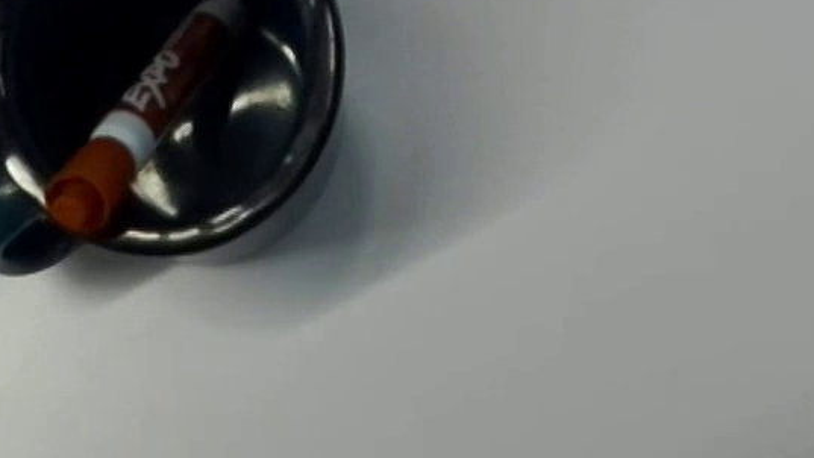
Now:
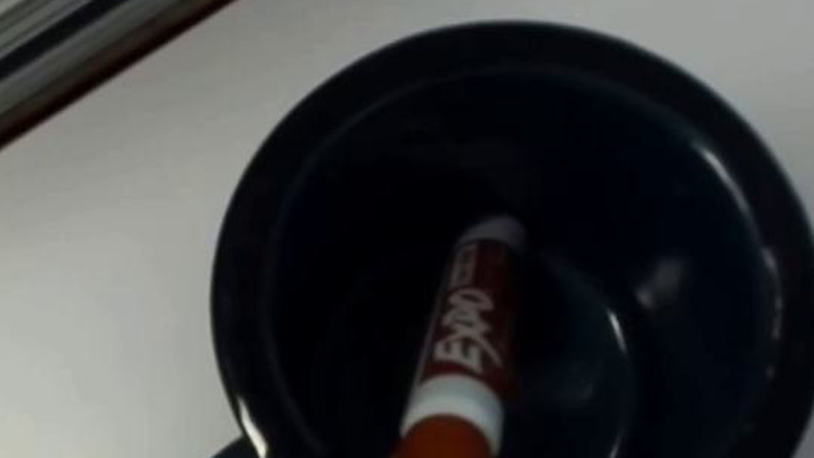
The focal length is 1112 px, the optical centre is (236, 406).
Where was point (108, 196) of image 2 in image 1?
out of view
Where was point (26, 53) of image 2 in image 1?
out of view
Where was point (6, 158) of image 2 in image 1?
out of view
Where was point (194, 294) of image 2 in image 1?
hidden
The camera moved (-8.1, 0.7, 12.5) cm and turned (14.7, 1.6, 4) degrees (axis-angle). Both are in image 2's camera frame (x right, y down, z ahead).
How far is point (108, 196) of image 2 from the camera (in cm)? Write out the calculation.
Same point in image 1: out of view, so can't triangulate
Estimated depth: about 29.9 cm
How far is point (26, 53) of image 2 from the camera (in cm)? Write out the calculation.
Same point in image 1: out of view, so can't triangulate
Estimated depth: about 28.9 cm
